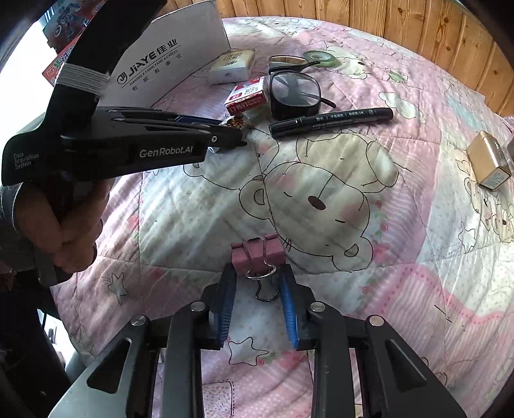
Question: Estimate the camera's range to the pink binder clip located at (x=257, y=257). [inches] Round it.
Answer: Around 4 inches

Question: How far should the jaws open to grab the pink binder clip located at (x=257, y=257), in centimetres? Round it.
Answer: Around 3 centimetres

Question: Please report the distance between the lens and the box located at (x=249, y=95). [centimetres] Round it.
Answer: Around 15 centimetres

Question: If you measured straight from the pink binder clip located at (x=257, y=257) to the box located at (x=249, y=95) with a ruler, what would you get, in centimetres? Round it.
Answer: Around 14 centimetres

